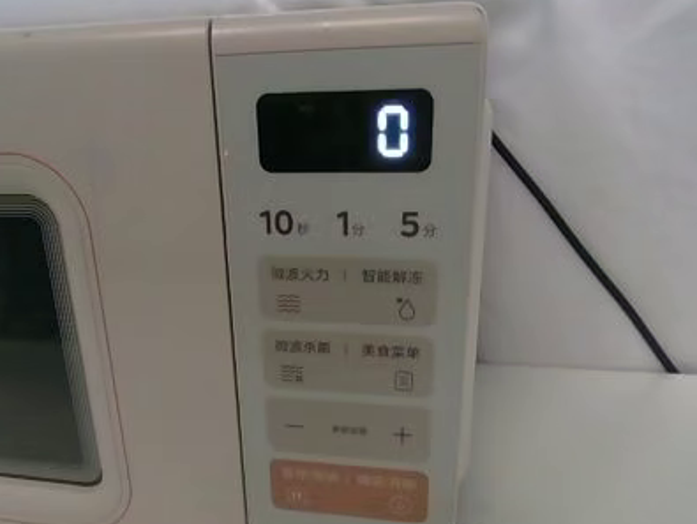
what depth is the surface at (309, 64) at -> 20.9 centimeters
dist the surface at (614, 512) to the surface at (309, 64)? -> 30.7 centimeters
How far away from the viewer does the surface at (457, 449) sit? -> 24.2 centimeters
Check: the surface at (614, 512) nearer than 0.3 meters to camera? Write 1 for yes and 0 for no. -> 0
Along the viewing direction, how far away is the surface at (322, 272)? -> 22.9 centimeters
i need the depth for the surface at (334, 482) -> 25.3 centimeters
